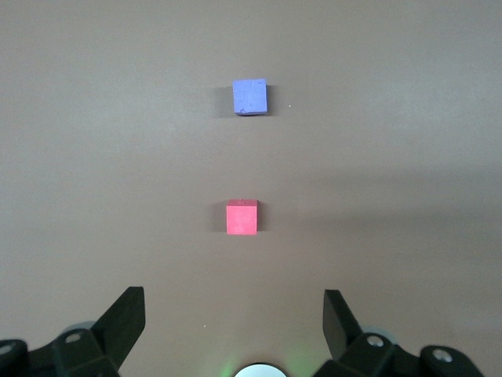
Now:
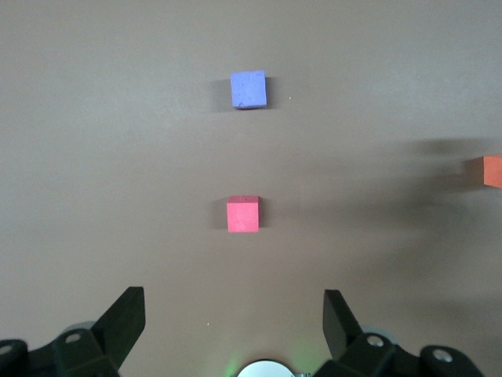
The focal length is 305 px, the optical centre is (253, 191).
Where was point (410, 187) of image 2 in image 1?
[405, 194]
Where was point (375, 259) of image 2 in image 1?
[370, 265]
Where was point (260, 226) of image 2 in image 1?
[259, 229]
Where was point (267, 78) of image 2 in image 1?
[268, 86]
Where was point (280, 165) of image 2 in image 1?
[279, 170]
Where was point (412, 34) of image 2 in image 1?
[408, 48]
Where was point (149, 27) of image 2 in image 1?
[156, 35]
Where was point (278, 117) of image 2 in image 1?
[277, 124]
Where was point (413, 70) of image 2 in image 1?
[409, 82]
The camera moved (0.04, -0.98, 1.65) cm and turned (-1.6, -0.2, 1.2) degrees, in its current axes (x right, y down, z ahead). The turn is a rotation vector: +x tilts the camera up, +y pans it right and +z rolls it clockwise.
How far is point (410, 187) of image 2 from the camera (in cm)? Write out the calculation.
Same point in image 1: (405, 194)
Lens distortion: small
Corrected for the turn = (405, 194) rotated by (1.6, 0.2, -1.2) degrees = (406, 182)
Shift in y = 182 − 187 = -5 px, too small to triangulate
Estimated depth ≈ 63.1 cm
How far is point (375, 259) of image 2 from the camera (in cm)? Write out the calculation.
Same point in image 1: (370, 265)
Lens distortion: small
Corrected for the turn = (370, 265) rotated by (1.6, 0.2, -1.2) degrees = (372, 254)
Shift in y = 254 − 259 = -5 px, too small to triangulate
Estimated depth ≈ 66.5 cm
